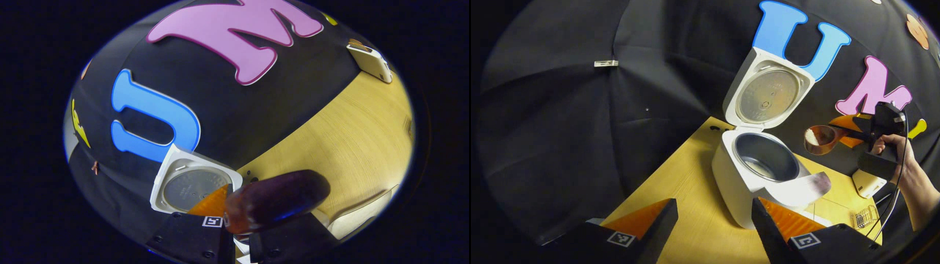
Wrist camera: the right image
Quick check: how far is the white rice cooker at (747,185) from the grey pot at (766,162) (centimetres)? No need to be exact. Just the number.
25
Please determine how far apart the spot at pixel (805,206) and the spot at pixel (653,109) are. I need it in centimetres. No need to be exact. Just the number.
69
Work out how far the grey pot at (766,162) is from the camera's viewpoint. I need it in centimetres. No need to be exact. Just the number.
51
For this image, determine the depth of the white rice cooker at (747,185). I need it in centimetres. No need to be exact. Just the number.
30
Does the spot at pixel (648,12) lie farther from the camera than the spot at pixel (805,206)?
Yes
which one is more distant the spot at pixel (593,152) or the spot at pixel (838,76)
spot at pixel (593,152)
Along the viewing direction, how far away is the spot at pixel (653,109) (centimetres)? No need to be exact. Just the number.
71
